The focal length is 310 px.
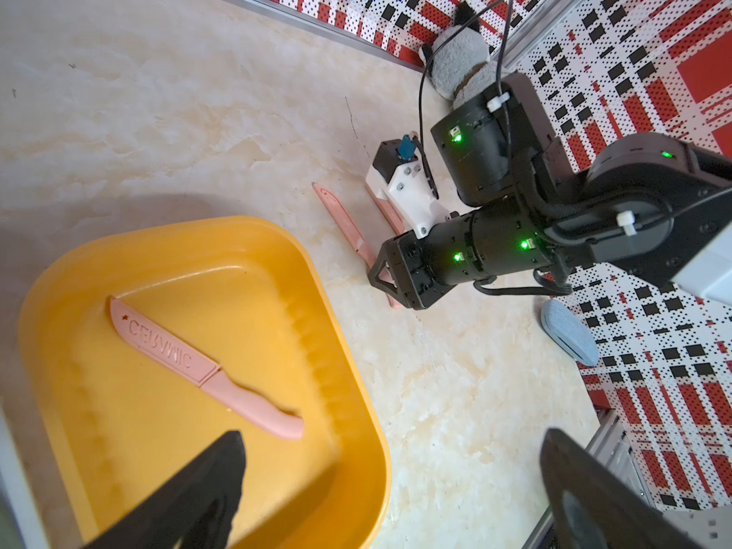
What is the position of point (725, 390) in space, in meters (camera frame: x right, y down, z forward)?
(0.588, 0.178, 0.457)

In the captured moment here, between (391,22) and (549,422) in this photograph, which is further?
(391,22)

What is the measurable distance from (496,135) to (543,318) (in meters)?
0.433

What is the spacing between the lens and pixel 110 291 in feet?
0.769

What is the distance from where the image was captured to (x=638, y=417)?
0.558 meters

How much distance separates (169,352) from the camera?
24.5 centimetres

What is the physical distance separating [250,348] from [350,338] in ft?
0.328

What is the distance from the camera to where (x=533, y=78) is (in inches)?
24.62

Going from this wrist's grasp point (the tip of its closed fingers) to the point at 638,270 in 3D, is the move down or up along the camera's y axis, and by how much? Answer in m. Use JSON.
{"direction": "up", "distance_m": 0.052}

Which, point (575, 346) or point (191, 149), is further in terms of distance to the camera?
point (575, 346)

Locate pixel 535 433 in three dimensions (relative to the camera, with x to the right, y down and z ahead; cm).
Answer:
(25.2, 22.1, 44.0)

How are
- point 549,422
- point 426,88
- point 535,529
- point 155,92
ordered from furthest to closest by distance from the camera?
point 426,88
point 549,422
point 535,529
point 155,92

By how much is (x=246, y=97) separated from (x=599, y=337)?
2.370 ft

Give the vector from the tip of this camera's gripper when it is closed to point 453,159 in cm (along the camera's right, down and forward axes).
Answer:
(5.5, -12.5, 11.7)

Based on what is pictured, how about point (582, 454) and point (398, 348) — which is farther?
point (398, 348)

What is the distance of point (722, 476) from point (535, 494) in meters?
0.381

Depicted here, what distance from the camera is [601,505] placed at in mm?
64

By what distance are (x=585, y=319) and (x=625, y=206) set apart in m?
0.567

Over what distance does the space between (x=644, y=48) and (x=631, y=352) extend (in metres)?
0.507

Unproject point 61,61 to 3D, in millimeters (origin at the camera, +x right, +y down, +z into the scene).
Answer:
(-247, -163, 270)

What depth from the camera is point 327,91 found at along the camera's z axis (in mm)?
426

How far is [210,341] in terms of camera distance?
263 mm

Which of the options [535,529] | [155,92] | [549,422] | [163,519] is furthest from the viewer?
[549,422]

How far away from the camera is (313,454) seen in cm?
27.8

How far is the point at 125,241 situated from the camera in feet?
0.668

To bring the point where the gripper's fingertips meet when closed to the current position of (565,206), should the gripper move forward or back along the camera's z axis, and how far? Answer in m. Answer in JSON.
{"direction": "forward", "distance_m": 0.083}

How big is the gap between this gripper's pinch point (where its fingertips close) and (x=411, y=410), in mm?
267
